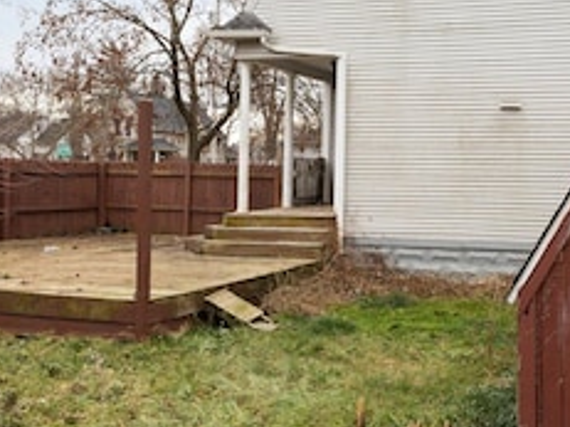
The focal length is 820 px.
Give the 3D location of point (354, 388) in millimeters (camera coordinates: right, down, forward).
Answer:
(569, 1364, 6476)

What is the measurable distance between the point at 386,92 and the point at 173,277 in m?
4.30

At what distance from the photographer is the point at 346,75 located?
40.2ft

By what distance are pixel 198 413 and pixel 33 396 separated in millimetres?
1321

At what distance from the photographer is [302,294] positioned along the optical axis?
34.1 feet

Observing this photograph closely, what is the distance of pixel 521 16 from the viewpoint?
11114mm

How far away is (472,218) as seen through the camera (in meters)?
11.6

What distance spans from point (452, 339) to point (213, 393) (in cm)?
287

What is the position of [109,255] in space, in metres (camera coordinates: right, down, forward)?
(-2.61, 0.61, 13.08)

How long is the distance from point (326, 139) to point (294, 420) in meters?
10.9

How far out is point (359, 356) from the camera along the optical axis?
7571 millimetres

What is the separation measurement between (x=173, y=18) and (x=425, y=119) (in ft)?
36.9

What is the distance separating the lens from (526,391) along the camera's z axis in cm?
412

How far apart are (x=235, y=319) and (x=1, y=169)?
26.9 feet

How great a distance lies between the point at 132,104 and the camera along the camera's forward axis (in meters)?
26.0

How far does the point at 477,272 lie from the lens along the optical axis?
11.6 m

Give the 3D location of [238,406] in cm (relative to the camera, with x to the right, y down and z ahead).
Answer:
(-30, 137, 607)

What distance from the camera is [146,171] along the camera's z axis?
316 inches
